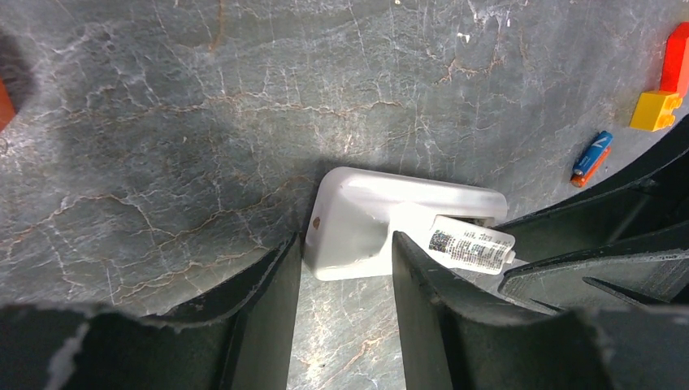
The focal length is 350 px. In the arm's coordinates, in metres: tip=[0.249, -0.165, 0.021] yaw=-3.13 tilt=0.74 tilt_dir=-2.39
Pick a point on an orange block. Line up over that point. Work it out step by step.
Orange block: pixel (6, 103)
Where the gripper would land: (345, 239)
Gap right in the picture ≈ -0.090 m
Gap up in the picture ≈ 0.065 m
Picture right, in the arm's axes = (cos(yaw), sin(yaw)) = (cos(-3.13), sin(-3.13)) = (-1.000, -0.012)
Picture up, in the arm's axes = (-sin(yaw), cos(yaw)) = (0.012, -1.000)
Move = gap right × picture right + gap up × picture up = -0.090 × (-1.000, -0.012) + 0.065 × (0.012, -1.000) = (0.091, -0.064) m
New position = tip + move = (0.249, -0.165) + (0.091, -0.064) = (0.340, -0.229) m
Distance to move = √(0.091² + (-0.064)²) = 0.111 m
Lined up before the move (within 0.02 m)? 0.111 ≥ 0.02, so no
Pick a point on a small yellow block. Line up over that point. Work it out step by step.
Small yellow block: pixel (652, 118)
Where the gripper would land: (345, 239)
Gap right in the picture ≈ 0.327 m
Gap up in the picture ≈ 0.014 m
Picture right, in the arm's axes = (cos(yaw), sin(yaw)) = (cos(-3.13), sin(-3.13)) = (-1.000, -0.012)
Picture up, in the arm's axes = (-sin(yaw), cos(yaw)) = (0.012, -1.000)
Move = gap right × picture right + gap up × picture up = 0.327 × (-1.000, -0.012) + 0.014 × (0.012, -1.000) = (-0.327, -0.018) m
New position = tip + move = (0.249, -0.165) + (-0.327, -0.018) = (-0.078, -0.183) m
Distance to move = √((-0.327)² + (-0.018)²) = 0.327 m
Lined up before the move (within 0.02 m)? 0.327 ≥ 0.02, so no
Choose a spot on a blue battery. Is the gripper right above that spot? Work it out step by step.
Blue battery: pixel (589, 158)
Where the gripper would land: (345, 239)
Gap right in the picture ≈ 0.244 m
Gap up in the picture ≈ -0.010 m (measured parallel to the ground, though from here the point appears above the landing spot)
Picture right, in the arm's axes = (cos(yaw), sin(yaw)) = (cos(-3.13), sin(-3.13)) = (-1.000, -0.012)
Picture up, in the arm's axes = (-sin(yaw), cos(yaw)) = (0.012, -1.000)
Move = gap right × picture right + gap up × picture up = 0.244 × (-1.000, -0.012) + (-0.010) × (0.012, -1.000) = (-0.244, 0.007) m
New position = tip + move = (0.249, -0.165) + (-0.244, 0.007) = (0.005, -0.158) m
Distance to move = √((-0.244)² + 0.007²) = 0.244 m
Lined up (within 0.02 m)? 0.244 ≥ 0.02, so no
